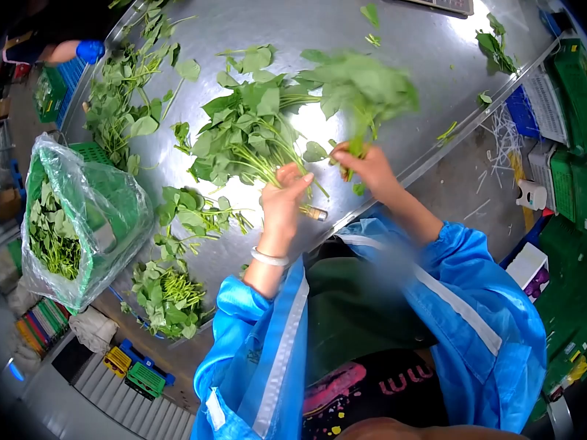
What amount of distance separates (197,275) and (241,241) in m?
0.234

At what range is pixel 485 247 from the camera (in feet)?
0.908

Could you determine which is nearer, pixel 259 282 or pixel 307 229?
pixel 259 282

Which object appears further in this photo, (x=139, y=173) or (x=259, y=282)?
(x=139, y=173)

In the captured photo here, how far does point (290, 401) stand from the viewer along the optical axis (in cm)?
16.6

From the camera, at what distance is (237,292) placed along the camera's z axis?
1.230 ft

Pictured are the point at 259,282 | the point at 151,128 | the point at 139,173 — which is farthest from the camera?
the point at 139,173

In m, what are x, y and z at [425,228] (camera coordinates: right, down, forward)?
(0.226, 0.012, 0.340)

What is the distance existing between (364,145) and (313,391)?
0.368m

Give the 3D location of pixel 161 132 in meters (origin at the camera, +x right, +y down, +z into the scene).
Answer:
(-0.401, -0.269, 0.563)

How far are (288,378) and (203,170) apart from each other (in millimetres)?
530

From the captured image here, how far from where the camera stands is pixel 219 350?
1.000 ft

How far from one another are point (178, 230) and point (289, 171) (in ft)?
1.470

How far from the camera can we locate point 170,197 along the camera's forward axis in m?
0.617

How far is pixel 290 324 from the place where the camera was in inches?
10.05

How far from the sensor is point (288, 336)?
0.785ft

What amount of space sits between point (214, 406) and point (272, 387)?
0.066 m

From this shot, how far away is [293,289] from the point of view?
1.058 ft

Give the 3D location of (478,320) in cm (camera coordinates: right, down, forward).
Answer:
(17.4, 9.3, 14.2)

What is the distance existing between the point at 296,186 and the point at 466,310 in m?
0.320

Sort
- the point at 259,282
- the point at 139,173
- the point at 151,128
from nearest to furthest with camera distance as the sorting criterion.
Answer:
the point at 259,282 → the point at 151,128 → the point at 139,173

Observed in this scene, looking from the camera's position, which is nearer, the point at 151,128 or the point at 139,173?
the point at 151,128

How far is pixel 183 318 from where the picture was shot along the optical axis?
27.10 inches
